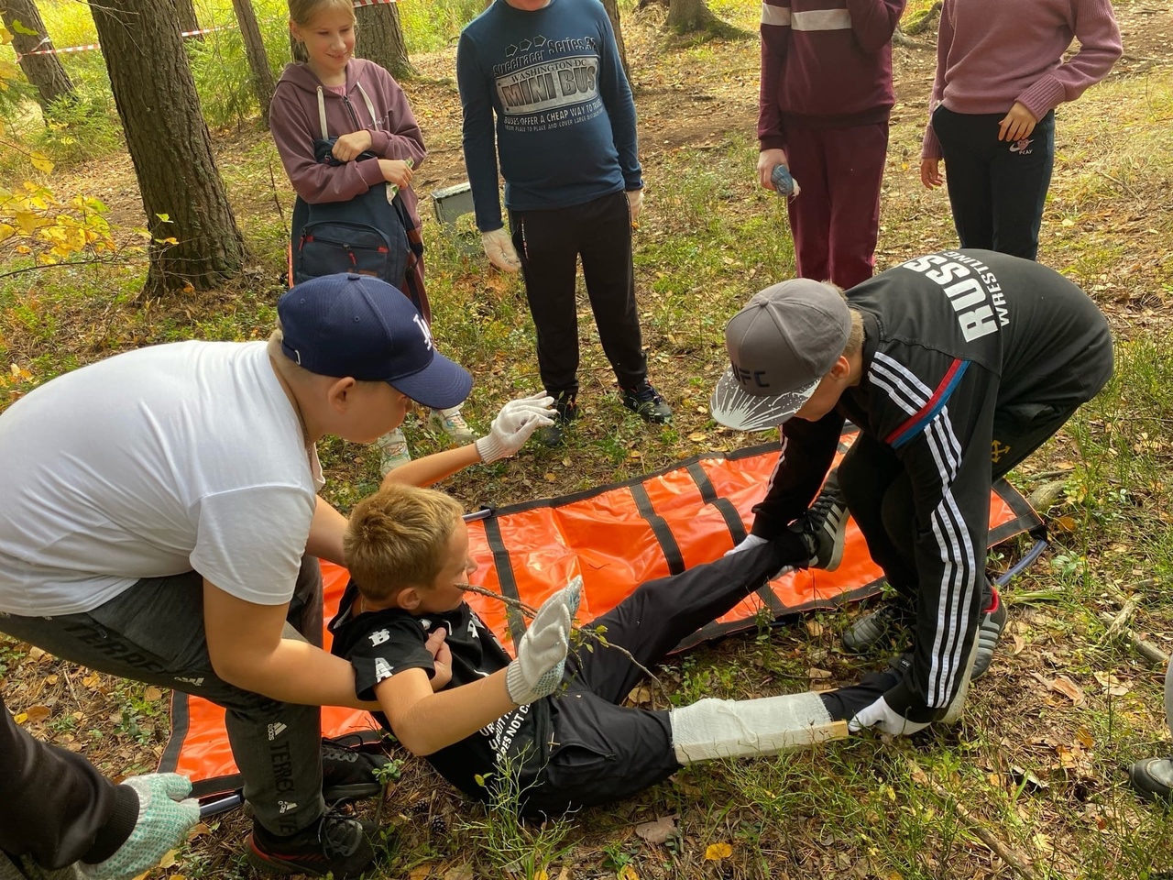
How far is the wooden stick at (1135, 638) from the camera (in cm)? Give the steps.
Edge pixels: (1100, 617), (1166, 662)
True size: about 24.2 cm
Apparent size = sqrt((1166 - 1100)^2 + (662 - 617)^2) = 80 px
Focal length: about 800 px
Distance from the camera = focal length * true size / apparent size = 800 * 24.2 / 80 = 242.0 cm
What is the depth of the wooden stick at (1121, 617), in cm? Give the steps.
Edge pixels: (1137, 594), (1107, 640)
True size: about 16.9 cm
Apparent size = sqrt((1137 - 1107)^2 + (640 - 594)^2) = 55 px
Distance from the camera = focal length * true size / apparent size = 800 * 16.9 / 55 = 245.8 cm
